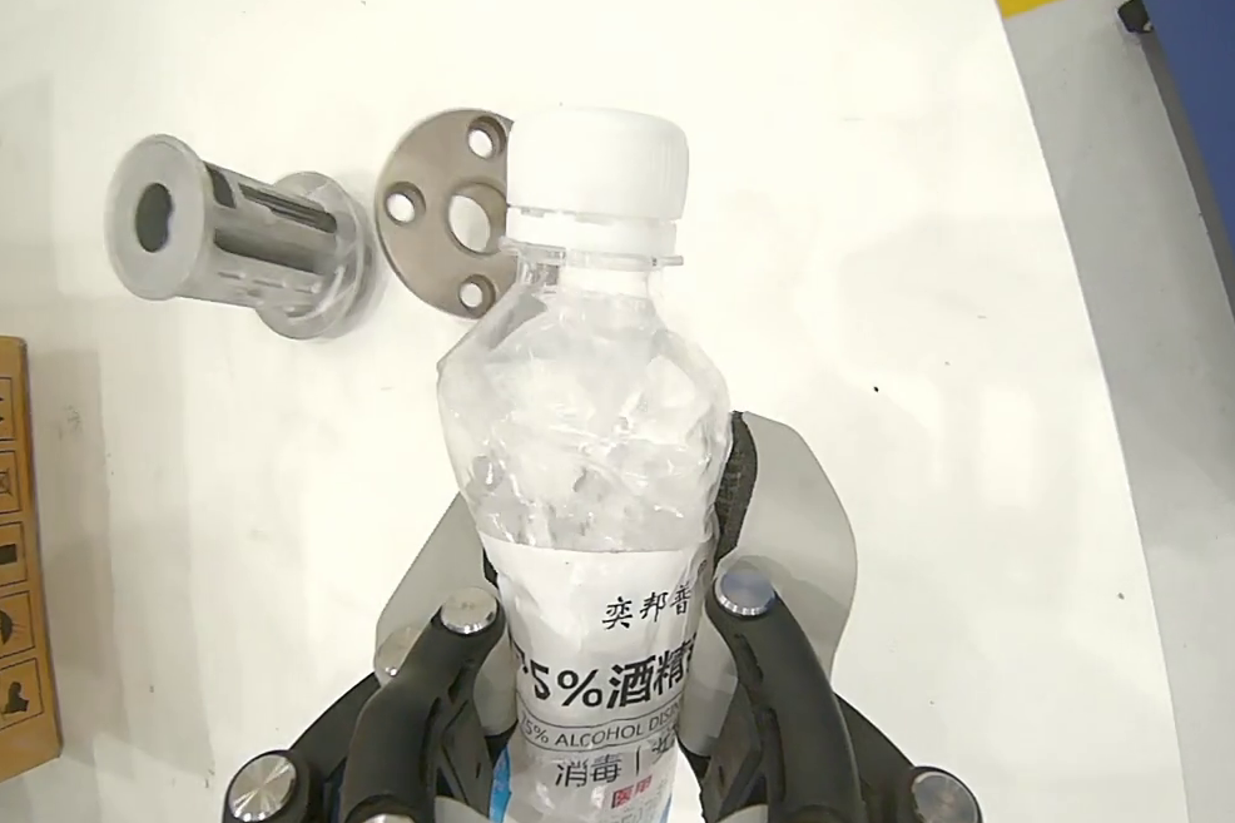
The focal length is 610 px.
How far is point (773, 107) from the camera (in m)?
0.16
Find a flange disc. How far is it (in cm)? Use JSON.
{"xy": [431, 213], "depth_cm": 17.2}
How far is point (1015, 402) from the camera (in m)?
0.15
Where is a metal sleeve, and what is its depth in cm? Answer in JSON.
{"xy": [232, 237], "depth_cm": 16.9}
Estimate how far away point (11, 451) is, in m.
0.30
